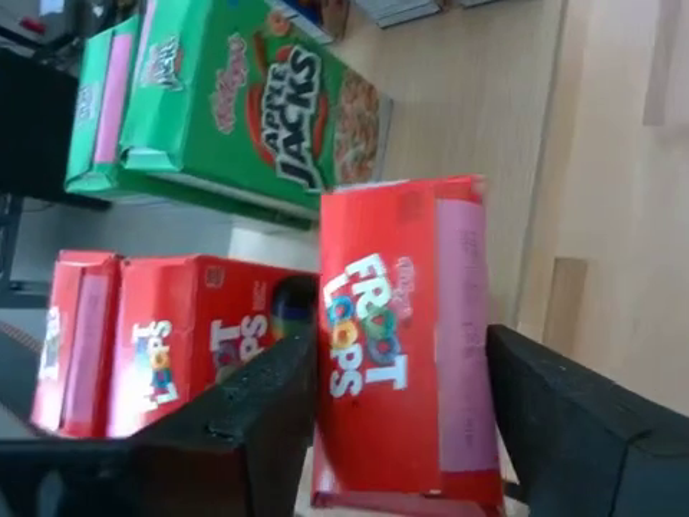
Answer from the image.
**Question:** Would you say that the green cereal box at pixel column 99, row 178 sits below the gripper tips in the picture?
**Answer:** no

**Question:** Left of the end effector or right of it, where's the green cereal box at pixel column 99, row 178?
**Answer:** left

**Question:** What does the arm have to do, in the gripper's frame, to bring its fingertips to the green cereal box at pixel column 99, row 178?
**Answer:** left 11.6 cm, up 2.3 cm, forward 9.2 cm

